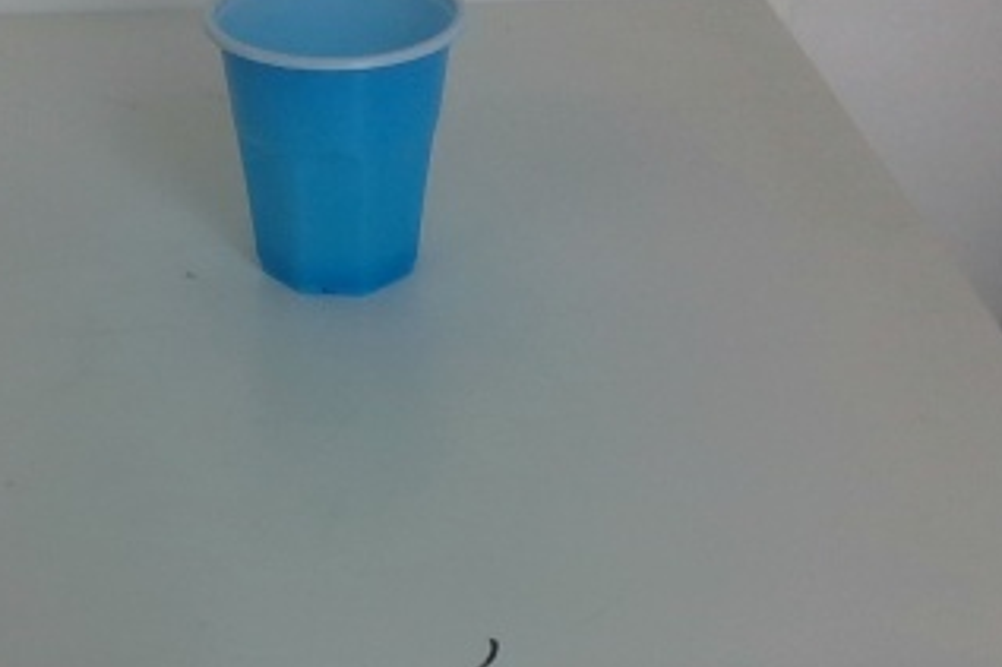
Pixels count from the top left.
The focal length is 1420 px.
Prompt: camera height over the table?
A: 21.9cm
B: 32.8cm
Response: A

